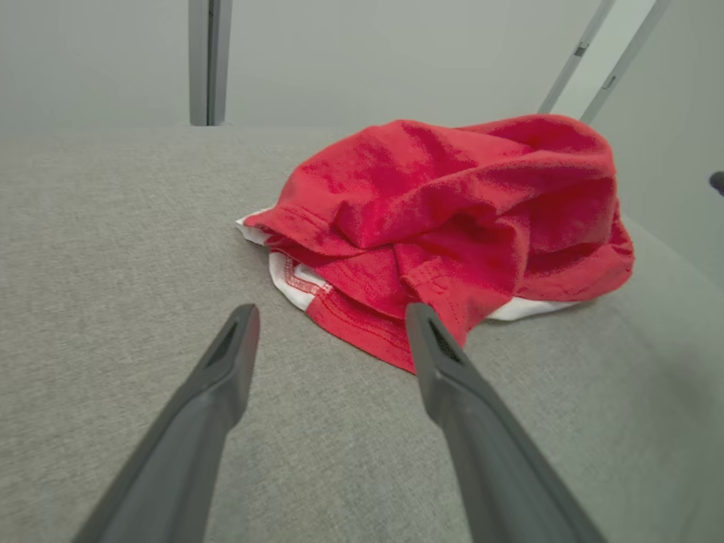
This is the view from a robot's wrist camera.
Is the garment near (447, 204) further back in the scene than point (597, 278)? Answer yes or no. No
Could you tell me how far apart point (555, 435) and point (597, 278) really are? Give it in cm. 12.9 centimetres
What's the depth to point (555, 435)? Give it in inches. 8.4 inches
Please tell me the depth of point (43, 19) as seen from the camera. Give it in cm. 43.2 centimetres
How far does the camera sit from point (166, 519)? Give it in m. 0.052 metres
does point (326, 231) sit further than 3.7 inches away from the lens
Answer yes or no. Yes
